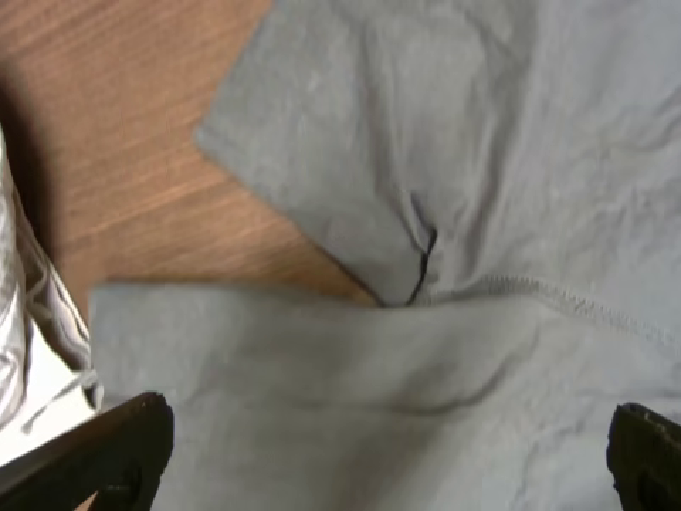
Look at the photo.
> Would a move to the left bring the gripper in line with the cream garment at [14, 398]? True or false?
True
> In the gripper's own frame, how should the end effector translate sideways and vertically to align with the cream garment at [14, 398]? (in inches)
Left 8.5 inches and down 4.5 inches
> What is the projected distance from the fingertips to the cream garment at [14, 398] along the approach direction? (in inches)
About 5.0 inches
